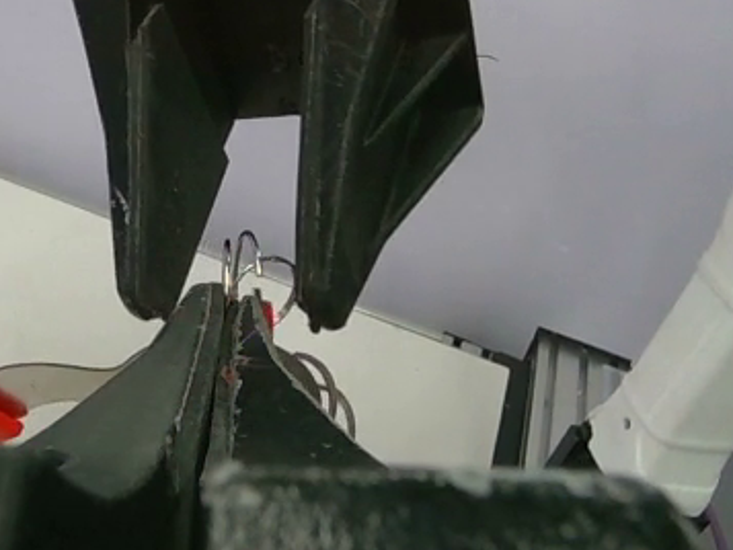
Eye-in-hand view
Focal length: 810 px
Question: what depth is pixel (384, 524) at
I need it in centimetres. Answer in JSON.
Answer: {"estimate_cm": 3.3}

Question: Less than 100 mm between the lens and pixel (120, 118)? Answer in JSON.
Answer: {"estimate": false}

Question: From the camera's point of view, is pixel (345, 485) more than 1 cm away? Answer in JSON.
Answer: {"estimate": true}

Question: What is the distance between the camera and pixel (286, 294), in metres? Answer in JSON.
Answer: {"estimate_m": 0.815}

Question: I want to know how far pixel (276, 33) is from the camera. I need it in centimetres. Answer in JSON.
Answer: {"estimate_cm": 19.4}

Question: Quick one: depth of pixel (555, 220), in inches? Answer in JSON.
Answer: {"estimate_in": 31.0}

